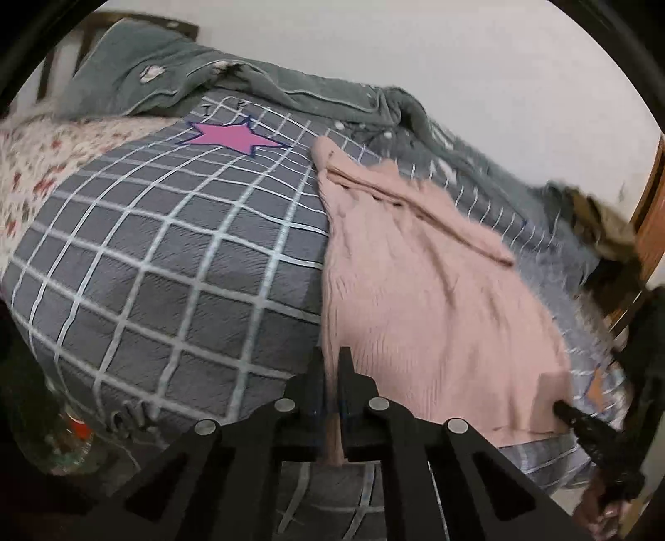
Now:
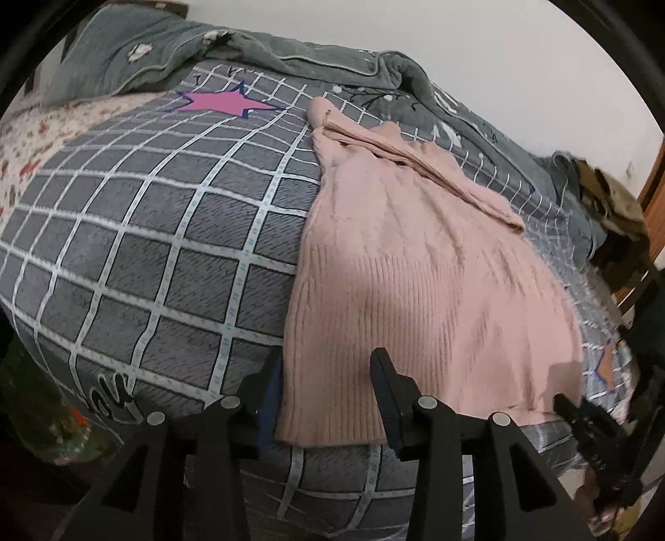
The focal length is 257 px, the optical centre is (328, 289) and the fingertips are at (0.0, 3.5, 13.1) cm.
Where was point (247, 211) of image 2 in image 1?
[260, 260]
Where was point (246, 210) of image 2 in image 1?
[259, 258]
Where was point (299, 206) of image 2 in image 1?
[307, 256]
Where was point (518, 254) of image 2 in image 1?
[507, 289]
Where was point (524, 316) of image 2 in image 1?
[511, 349]
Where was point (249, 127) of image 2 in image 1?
[257, 170]
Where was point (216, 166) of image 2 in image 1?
[231, 212]
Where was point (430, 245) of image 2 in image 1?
[427, 288]
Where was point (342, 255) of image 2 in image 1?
[345, 303]
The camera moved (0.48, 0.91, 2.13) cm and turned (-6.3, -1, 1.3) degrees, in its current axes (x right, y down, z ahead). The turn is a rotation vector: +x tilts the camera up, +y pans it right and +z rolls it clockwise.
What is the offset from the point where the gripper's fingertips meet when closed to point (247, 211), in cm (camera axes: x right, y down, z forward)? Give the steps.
In image 1: (260, 260)
Lens distortion: too large to triangulate
Estimated depth ≈ 14.0 cm
Right of the camera ≈ -4.8 cm
Down from the camera ≈ -4.6 cm
From the fingertips = (right, down, depth) - fingertips = (-4.8, -4.6, 14.0) - (0.0, 3.5, 13.1) = (-4.8, -8.1, 0.9) cm
If I closed now, would that point be between the fingertips? no
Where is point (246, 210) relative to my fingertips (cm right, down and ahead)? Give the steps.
In image 1: (259, 258)
Lens distortion: too large to triangulate
Estimated depth ≈ 14.0 cm
Right of the camera ≈ -4.8 cm
Down from the camera ≈ -4.7 cm
From the fingertips = (right, down, depth) - fingertips = (-4.8, -4.7, 14.0) - (0.0, 3.5, 13.1) = (-4.8, -8.2, 0.9) cm
If I closed now, would that point be between the fingertips? no
